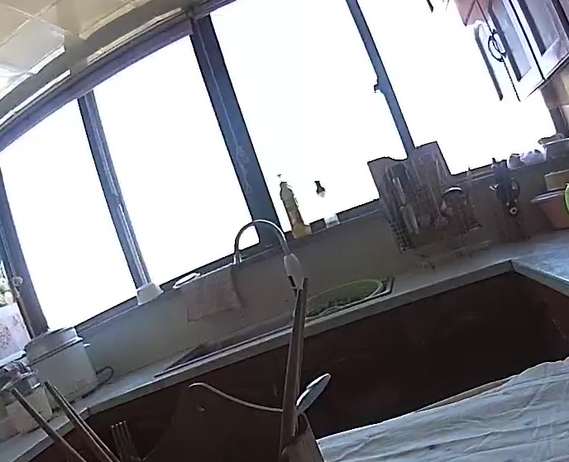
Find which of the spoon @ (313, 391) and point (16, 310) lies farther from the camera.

Point (16, 310).

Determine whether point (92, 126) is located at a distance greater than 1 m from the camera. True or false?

True.

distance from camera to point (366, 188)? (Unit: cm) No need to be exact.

Approximately 209 cm.

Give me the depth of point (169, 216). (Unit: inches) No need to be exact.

Approximately 91 in.

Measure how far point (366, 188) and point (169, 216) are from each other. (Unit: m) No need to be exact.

Approximately 0.90 m.

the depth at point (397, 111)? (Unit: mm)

Approximately 2071 mm.

